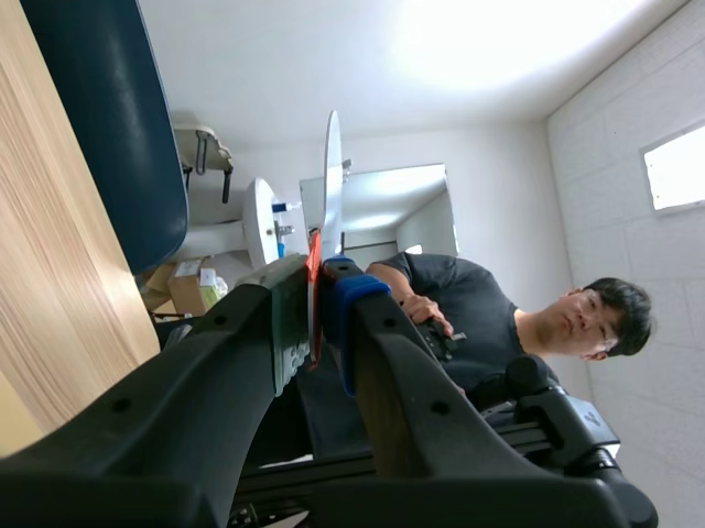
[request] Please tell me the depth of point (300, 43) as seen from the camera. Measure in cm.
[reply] It's about 167.4cm away.
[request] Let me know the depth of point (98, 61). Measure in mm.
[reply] 485mm from the camera.
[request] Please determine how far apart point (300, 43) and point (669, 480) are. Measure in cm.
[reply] Estimated: 272.7cm.
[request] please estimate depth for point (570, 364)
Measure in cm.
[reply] Around 273.3cm.
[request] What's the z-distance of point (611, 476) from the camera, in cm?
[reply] Roughly 75.3cm.
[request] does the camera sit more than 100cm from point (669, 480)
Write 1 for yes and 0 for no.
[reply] 1
